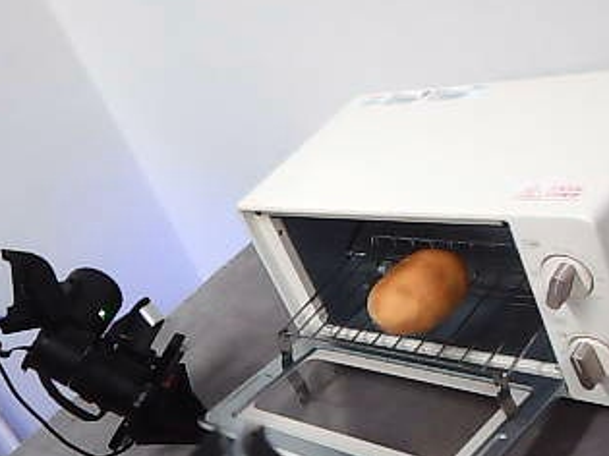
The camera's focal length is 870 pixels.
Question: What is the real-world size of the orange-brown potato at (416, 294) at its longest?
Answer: approximately 3.4 inches

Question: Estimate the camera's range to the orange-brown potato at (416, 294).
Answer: approximately 27.8 inches

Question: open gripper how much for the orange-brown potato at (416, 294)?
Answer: approximately 2.4 inches

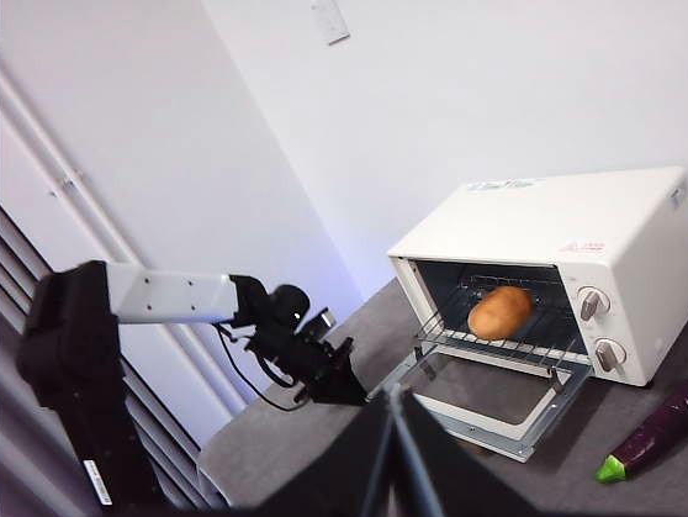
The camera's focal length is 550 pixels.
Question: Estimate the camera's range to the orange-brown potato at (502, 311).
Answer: approximately 28.0 inches

